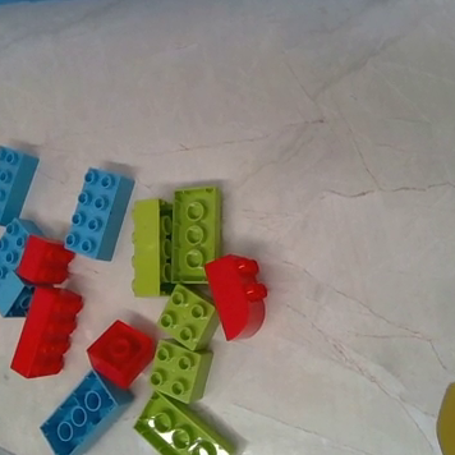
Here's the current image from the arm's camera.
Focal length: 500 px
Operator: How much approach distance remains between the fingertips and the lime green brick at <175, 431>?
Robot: I'd say 15.8 cm.
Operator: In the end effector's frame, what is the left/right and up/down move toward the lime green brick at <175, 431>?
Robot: The gripper should go 0.5 cm left and 18.6 cm down.
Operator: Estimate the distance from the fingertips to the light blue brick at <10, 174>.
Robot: 35.8 cm away.
